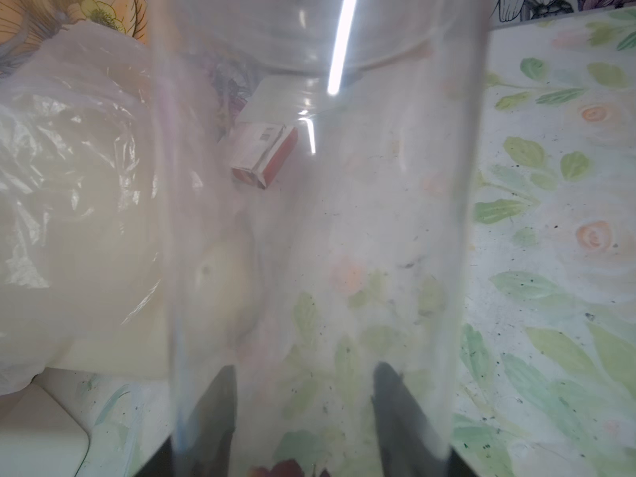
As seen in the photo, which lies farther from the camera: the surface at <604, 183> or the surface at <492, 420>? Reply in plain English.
Of the surface at <604, 183> and the surface at <492, 420>, the camera is farther from the surface at <604, 183>.
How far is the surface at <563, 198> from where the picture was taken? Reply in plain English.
The surface at <563, 198> is at a depth of 0.272 metres.
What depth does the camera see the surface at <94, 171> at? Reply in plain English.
From the lens, the surface at <94, 171> is about 0.123 metres away.
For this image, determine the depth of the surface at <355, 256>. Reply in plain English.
The estimated depth of the surface at <355, 256> from the camera is 0.315 metres.
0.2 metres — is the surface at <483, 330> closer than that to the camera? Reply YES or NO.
NO
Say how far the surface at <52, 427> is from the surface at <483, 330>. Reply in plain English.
The real-world distance between the surface at <52, 427> and the surface at <483, 330> is approximately 0.460 metres.
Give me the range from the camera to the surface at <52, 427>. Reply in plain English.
As far as I can tell, the surface at <52, 427> is 0.293 metres from the camera.
